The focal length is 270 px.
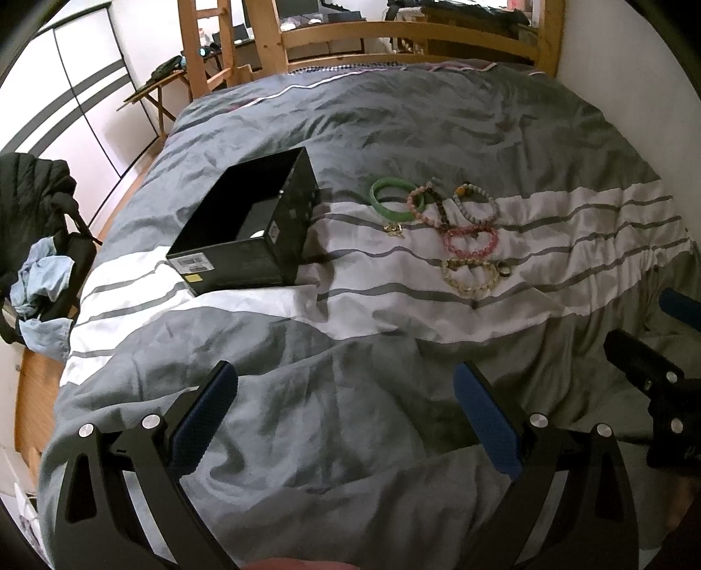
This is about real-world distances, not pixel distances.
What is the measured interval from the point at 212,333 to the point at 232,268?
0.208 feet

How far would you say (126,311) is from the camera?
0.890 feet

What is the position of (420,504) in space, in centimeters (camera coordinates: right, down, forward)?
(4.4, 12.9, 12.2)

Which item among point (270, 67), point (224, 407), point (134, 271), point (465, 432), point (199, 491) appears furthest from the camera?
point (270, 67)

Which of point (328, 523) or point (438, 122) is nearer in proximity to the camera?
point (328, 523)

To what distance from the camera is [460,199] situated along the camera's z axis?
331 mm

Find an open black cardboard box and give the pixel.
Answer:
[250,237]

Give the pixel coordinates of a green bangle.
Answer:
[390, 200]

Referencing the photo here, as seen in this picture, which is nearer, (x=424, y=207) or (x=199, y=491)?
(x=199, y=491)

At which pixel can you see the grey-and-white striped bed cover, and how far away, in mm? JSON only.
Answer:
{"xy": [394, 307], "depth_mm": 241}

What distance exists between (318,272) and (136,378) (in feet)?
0.642

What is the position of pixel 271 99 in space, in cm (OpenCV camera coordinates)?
(-19.0, -47.8, 52.9)

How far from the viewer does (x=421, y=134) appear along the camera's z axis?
41.4 cm

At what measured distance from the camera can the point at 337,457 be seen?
16.2 centimetres

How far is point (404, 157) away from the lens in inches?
14.70

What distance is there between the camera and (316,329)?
224 millimetres

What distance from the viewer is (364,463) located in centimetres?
16.2

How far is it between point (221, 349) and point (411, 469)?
16.2cm

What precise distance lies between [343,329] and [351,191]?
190 mm

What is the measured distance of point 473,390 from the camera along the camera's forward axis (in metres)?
0.089
